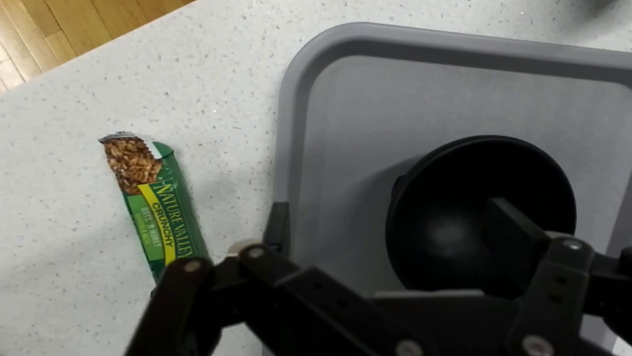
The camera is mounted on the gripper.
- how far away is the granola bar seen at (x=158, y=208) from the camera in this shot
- 26.0 centimeters.
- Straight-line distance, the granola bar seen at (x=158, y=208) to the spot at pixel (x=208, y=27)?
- 13.3 centimeters.
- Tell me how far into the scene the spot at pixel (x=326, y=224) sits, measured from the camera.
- 29.2 centimeters.
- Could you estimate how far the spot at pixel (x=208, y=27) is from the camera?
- 25.4 centimeters.
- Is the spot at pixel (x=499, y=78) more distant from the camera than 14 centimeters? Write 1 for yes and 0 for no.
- 1
